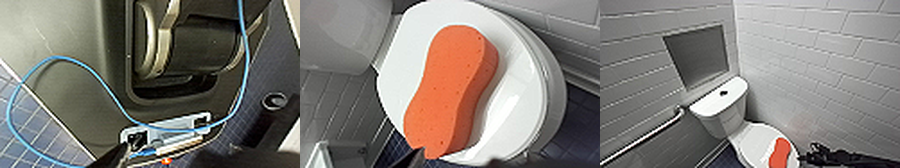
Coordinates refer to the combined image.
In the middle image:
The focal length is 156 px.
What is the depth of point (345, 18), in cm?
43.9
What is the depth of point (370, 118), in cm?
96.0
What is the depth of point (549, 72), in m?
0.246
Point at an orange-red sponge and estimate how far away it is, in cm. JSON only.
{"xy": [450, 90], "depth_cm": 24.5}
